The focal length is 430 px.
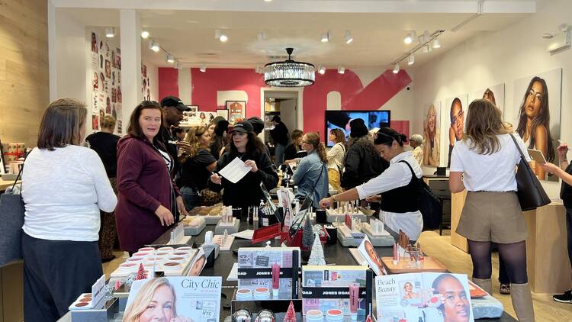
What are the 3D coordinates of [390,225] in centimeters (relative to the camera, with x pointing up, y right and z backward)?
(-42, 67, -281)

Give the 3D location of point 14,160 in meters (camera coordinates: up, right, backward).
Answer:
(0.00, -2.26, -3.60)

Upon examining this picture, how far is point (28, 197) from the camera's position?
2.07m

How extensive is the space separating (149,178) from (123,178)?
15 centimetres

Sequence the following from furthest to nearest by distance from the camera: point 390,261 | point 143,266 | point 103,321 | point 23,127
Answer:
point 23,127 > point 390,261 > point 143,266 > point 103,321

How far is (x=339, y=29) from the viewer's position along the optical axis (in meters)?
5.39

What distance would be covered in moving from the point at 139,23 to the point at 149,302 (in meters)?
4.26

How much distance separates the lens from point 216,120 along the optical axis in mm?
5305

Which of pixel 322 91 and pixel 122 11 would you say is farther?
pixel 322 91

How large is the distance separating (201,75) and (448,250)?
633 centimetres

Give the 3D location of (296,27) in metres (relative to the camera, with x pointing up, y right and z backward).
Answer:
(1.61, 0.12, -5.24)

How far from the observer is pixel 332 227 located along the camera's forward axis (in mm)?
2398

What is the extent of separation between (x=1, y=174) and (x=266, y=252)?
2.92 m

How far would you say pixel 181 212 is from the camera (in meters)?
3.02

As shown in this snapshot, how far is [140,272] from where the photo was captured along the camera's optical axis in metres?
1.39

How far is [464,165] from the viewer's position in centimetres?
258

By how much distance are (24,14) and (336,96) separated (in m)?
6.72

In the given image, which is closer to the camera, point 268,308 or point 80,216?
point 268,308

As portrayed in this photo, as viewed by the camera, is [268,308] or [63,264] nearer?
[268,308]

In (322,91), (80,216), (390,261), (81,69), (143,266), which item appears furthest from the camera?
(322,91)

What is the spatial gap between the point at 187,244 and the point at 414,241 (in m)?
1.41

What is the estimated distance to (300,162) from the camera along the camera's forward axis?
429 cm

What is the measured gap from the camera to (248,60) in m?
8.60
